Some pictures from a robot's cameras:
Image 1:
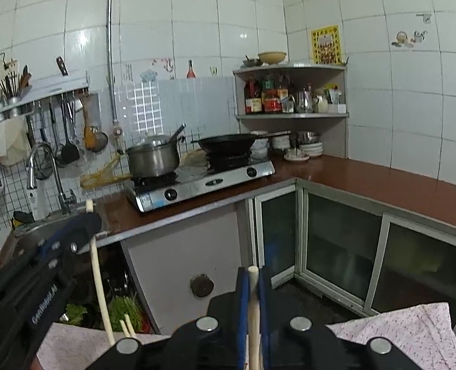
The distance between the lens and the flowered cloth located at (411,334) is thirty-four centimetres.
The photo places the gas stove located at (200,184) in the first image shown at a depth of one hundred fourteen centimetres.
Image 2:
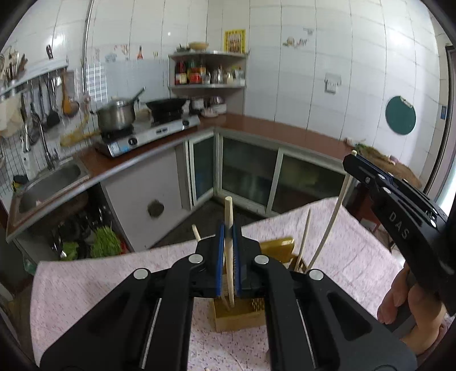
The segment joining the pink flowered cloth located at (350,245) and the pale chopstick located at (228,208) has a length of forty-eight centimetres.
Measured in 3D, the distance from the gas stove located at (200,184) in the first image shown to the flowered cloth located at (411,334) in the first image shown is ninety-seven centimetres.
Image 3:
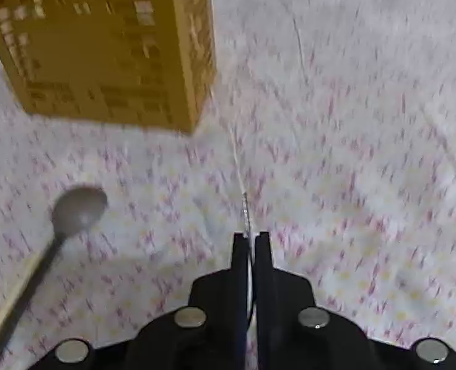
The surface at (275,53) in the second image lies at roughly one hundred twenty-eight centimetres from the camera.
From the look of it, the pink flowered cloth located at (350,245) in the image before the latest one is forty centimetres from the camera.
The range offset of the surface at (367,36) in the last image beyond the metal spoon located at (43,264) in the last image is eleven centimetres.
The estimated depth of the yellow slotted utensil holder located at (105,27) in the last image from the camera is twenty centimetres.
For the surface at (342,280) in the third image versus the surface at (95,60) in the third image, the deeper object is the surface at (95,60) in the third image.
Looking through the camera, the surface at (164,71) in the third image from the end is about one hundred forty-four centimetres away.
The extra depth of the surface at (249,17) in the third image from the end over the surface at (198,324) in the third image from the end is one hundred fifty-six centimetres.
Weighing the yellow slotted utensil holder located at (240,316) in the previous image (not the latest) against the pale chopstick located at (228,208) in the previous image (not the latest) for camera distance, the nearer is the pale chopstick.
